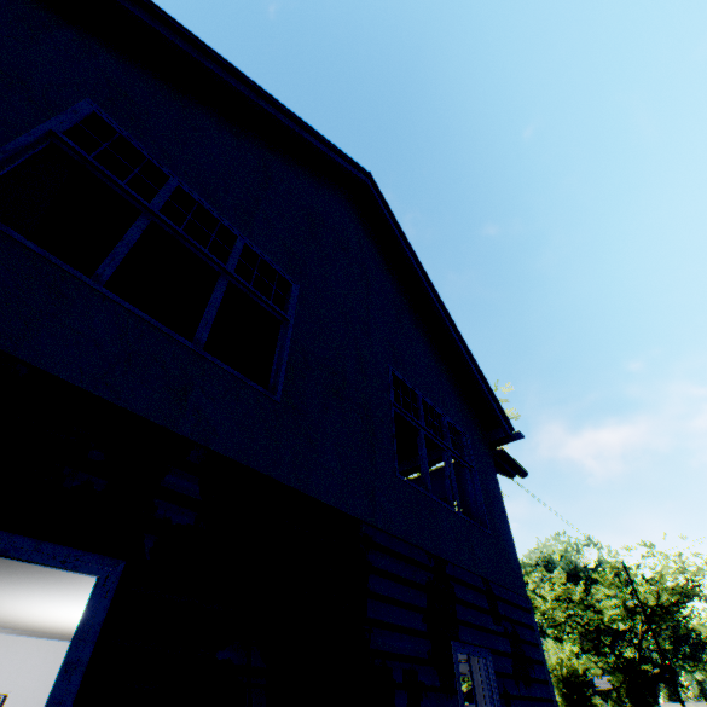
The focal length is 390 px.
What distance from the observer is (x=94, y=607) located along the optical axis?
82.5 inches

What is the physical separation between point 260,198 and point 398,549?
5101 mm

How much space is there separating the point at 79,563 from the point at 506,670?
569 cm

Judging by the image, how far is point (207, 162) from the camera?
16.6 ft

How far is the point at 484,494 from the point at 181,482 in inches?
244

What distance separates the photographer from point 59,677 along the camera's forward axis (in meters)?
1.87

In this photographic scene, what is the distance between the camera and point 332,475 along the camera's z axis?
4179mm

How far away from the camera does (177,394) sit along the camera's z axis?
313 cm

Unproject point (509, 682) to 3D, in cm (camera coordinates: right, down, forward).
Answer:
(210, 443, 506)

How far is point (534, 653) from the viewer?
6.03 meters

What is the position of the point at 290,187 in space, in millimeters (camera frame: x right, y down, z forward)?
(-1084, -2840, 6764)

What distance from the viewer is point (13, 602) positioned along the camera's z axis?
6109 millimetres

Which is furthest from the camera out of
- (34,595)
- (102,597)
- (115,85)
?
(34,595)

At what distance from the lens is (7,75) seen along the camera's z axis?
329cm

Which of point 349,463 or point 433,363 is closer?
point 349,463

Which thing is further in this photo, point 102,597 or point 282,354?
point 282,354

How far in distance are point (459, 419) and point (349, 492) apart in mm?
4573

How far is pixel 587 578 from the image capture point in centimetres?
7552

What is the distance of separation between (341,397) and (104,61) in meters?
4.64

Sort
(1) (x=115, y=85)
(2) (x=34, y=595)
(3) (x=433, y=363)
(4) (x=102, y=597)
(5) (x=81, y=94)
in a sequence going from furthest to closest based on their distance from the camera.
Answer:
(3) (x=433, y=363) → (2) (x=34, y=595) → (1) (x=115, y=85) → (5) (x=81, y=94) → (4) (x=102, y=597)

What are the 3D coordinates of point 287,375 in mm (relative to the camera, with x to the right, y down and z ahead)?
(-750, 252, 4352)

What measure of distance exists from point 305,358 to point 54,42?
3.99m
